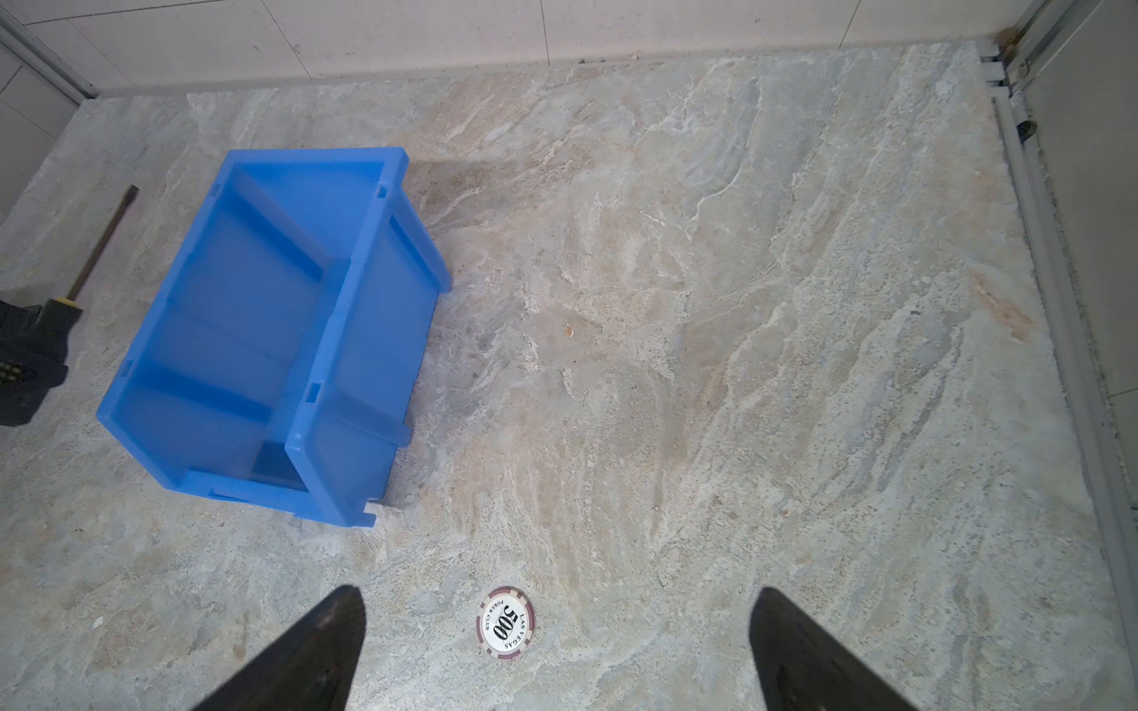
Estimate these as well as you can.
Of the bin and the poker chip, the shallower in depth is the poker chip.
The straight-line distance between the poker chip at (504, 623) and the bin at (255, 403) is 27 centimeters.
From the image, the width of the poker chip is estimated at 4 centimeters.
